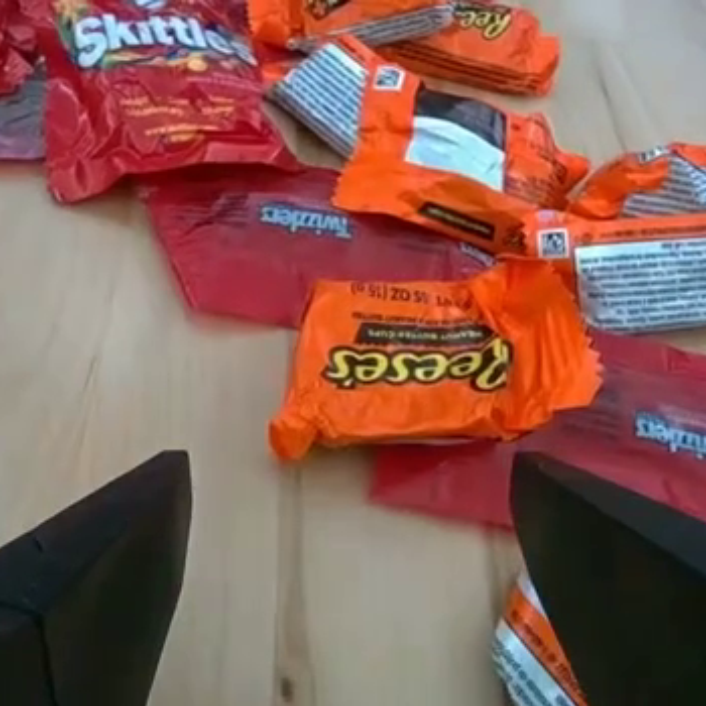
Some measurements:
I'd like the real length of the orange packet located at (432, 362), please. Use a full sentence.
=> The actual length of the orange packet located at (432, 362) is close to 6.5 cm.
So which is further, the red candy packet located at (259, 239) or the orange packet located at (432, 362)? Use a full sentence.
=> As for the red candy packet located at (259, 239) and the orange packet located at (432, 362), the farther away is the red candy packet.
How far do you reckon the orange packet located at (432, 362) is from the red candy packet located at (259, 239)? Use a full sentence.
=> The 3D distance between the orange packet located at (432, 362) and the red candy packet located at (259, 239) comes to 5.9 cm.
